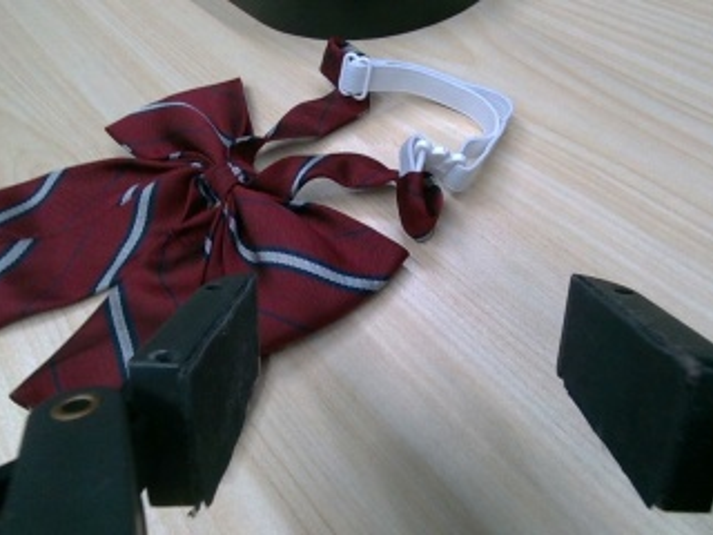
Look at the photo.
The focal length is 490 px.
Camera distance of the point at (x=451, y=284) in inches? About 6.0 in from the camera.
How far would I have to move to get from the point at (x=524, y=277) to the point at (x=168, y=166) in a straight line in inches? approx 5.3 in
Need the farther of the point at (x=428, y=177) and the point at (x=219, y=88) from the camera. That would be the point at (x=219, y=88).
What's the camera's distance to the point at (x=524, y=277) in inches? About 5.9 in from the camera.
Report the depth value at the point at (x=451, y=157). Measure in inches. Roughly 6.4 in from the viewpoint.
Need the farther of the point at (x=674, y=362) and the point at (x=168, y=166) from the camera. That's the point at (x=168, y=166).
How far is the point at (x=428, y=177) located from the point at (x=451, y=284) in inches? The distance is about 1.5 in.
